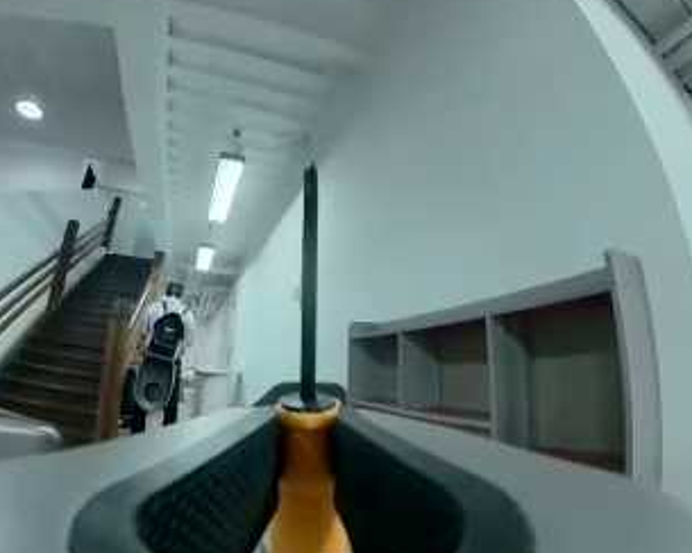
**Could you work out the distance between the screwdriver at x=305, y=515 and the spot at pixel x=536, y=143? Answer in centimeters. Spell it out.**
eighty-five centimetres

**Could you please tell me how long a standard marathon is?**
About 42.2 kilometres

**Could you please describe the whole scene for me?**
A gripper in the foreground holds a tool with an orange handle and a thin dark shaft pointing upward. Behind it is a white-walled indoor space with a wooden staircase on the left and an open shelf unit on the right. A person wearing a backpack stands near the stairs, beneath hanging ceiling lights.

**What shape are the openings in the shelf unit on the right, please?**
The openings are roughly rectangular.

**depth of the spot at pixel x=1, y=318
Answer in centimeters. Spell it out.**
two hundred fifty-two centimetres

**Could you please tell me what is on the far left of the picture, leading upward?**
It is a staircase with dark steps and wooden railings.

